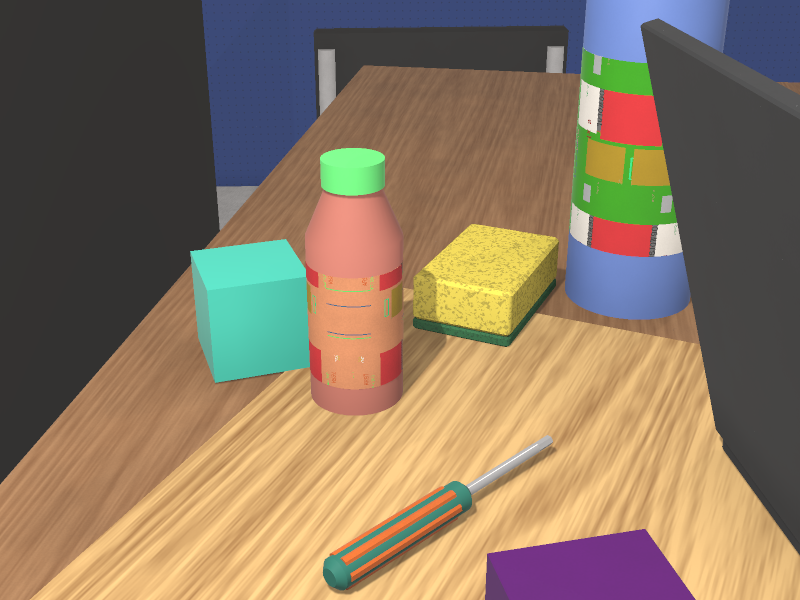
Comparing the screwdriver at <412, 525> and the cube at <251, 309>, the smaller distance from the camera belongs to the screwdriver.
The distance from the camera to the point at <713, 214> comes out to 0.39 m.
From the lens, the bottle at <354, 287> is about 0.49 m away.
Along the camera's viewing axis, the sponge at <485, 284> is 0.58 m out.
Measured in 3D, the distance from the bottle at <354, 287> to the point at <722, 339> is 0.16 m.
